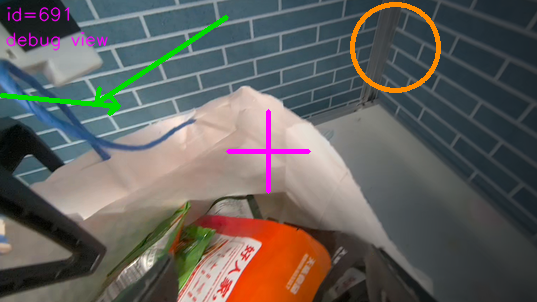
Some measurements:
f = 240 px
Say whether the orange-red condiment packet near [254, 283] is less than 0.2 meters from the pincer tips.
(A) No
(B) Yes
(B) Yes
